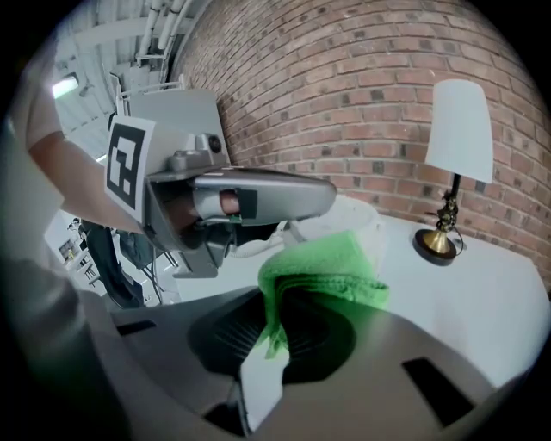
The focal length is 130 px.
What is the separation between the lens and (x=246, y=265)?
1.079ft

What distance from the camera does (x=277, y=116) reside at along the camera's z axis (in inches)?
19.41

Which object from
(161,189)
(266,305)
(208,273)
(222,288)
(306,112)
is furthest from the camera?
(306,112)

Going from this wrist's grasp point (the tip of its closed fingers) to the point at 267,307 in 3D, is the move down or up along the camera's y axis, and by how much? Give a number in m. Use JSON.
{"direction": "down", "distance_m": 0.020}

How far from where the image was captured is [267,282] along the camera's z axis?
0.09 metres

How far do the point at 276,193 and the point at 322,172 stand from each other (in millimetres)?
500

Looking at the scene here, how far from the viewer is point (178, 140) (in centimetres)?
7.9

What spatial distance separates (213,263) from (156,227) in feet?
0.21

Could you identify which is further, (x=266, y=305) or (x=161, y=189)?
(x=266, y=305)

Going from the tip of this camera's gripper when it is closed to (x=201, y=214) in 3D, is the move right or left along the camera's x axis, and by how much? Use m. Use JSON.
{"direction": "left", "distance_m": 0.049}

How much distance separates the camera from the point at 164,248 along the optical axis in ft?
0.24

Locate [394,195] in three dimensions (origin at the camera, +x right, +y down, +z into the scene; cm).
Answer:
(40.8, -8.8, 35.4)

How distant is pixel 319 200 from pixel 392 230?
40.8 centimetres

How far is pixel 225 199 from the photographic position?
0.265 feet

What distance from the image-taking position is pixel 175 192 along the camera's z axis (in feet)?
0.24

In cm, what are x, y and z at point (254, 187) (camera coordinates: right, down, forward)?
(-1.4, -2.1, 7.6)

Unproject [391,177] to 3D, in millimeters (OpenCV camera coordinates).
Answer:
(381, -148, 337)

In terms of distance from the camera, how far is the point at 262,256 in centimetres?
35.0

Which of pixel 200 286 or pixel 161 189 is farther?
pixel 200 286

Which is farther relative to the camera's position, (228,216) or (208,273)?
(208,273)

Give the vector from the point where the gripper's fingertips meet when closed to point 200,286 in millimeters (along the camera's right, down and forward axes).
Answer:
(-191, 115, 178)

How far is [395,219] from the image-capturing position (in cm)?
36.6

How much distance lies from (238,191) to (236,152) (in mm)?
888

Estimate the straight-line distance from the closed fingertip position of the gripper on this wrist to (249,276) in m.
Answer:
0.21

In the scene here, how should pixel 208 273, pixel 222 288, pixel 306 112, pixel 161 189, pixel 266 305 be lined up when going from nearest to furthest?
pixel 161 189 < pixel 266 305 < pixel 208 273 < pixel 222 288 < pixel 306 112

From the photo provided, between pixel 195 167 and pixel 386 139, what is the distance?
504 millimetres

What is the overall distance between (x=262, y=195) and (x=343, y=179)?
1.596ft
